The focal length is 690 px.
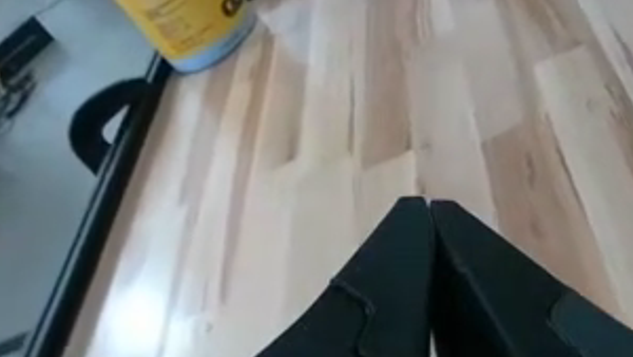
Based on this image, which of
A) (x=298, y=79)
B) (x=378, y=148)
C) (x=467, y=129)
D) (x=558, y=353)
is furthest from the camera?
(x=298, y=79)

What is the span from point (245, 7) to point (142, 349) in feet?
1.305

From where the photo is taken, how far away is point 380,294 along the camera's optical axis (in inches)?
2.90

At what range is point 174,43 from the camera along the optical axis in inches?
27.45

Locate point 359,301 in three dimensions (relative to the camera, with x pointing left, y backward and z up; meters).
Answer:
(-0.005, -0.072, -0.013)

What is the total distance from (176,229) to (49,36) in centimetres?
467.1

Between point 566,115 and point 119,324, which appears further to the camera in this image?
point 119,324

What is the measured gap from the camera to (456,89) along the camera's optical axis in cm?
45.5

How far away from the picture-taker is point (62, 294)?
524 mm

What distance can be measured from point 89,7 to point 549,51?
4.950m

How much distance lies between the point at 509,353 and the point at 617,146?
31.5 centimetres

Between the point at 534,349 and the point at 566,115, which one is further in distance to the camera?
the point at 566,115

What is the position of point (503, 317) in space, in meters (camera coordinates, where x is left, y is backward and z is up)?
(-0.019, -0.068, -0.014)

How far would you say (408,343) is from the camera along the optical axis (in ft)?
0.211

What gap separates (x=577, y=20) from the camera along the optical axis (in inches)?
16.99

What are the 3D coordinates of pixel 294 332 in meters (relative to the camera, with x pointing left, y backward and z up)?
(0.002, -0.066, -0.014)

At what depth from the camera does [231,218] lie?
498 mm

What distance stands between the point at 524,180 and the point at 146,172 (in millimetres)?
371

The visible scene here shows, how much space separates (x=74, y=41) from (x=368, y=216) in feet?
14.841

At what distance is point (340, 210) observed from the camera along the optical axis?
1.433 ft

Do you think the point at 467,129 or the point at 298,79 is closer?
the point at 467,129

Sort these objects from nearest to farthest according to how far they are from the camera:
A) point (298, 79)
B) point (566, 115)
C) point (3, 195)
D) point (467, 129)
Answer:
1. point (566, 115)
2. point (467, 129)
3. point (298, 79)
4. point (3, 195)

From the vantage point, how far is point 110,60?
3.926m
